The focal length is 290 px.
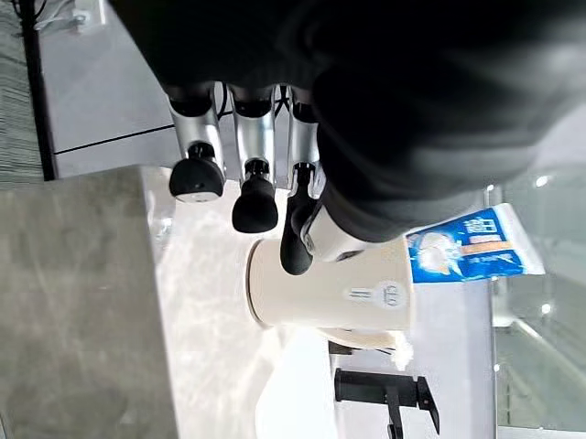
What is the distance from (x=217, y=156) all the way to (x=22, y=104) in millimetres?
937

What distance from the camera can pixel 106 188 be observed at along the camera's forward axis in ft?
0.545

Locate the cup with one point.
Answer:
[330,293]

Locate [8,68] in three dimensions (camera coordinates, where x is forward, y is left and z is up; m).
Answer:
(0.695, 0.716, 0.417)

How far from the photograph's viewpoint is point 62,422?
0.194 meters

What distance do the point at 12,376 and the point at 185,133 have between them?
0.726 feet

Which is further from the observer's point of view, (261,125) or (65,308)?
(65,308)

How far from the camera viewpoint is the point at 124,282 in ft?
0.615

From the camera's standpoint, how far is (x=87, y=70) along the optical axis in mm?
713

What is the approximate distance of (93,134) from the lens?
0.736m

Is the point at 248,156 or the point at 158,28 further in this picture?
the point at 248,156

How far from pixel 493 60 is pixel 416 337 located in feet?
2.227

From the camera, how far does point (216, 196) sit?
0.140 meters

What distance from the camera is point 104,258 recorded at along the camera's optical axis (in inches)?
6.87

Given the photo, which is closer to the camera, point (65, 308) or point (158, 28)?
point (158, 28)

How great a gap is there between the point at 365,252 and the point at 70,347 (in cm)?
22.6

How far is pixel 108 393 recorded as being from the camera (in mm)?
204

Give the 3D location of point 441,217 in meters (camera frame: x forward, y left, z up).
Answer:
(0.072, -0.036, 0.005)
